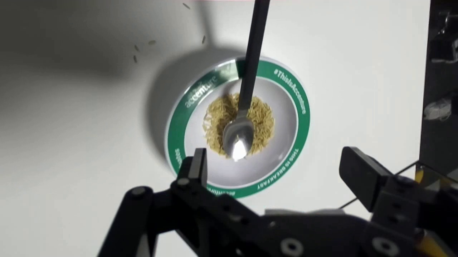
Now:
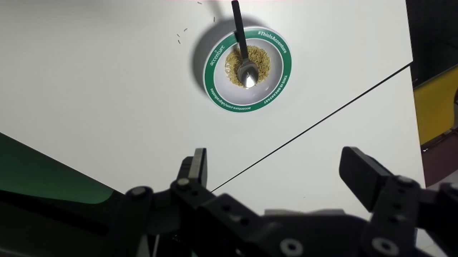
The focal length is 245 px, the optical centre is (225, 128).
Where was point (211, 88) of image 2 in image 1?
[176, 149]
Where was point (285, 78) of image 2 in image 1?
[295, 153]
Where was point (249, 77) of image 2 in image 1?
[238, 142]
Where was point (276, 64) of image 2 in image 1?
[285, 129]
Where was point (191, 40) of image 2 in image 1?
[158, 62]
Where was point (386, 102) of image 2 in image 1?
hidden
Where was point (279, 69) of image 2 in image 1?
[289, 139]
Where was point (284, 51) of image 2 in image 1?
[303, 111]
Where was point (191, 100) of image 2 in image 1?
[134, 166]
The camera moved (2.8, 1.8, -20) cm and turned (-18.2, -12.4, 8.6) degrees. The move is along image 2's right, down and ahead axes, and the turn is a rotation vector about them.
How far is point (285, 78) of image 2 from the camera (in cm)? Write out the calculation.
Same point in image 1: (295, 153)
Lens distortion: small
Without the rotation = (295, 153) rotated by (18.2, 12.4, -8.6) degrees = (357, 56)
Disparity in x = 357 - 285 = 72 px
Pixels from centre = 357 - 225 = 132 px
Depth = (focal length · move right - pixels from centre · move ahead) / disparity = (245 · 2.8 - 132 · (-20)) / 72 = (686 - (-2640)) / 72 = 3326 / 72 = 46.2 cm
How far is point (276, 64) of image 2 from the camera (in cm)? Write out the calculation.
Same point in image 1: (285, 129)
Lens distortion: small
Without the rotation = (285, 129) rotated by (18.2, 12.4, -8.6) degrees = (344, 30)
Disparity in x = 344 - 276 = 68 px
Pixels from centre = 344 - 225 = 119 px
Depth = (focal length · move right - pixels from centre · move ahead) / disparity = (245 · 2.8 - 119 · (-20)) / 68 = (686 - (-2380)) / 68 = 3066 / 68 = 45.1 cm
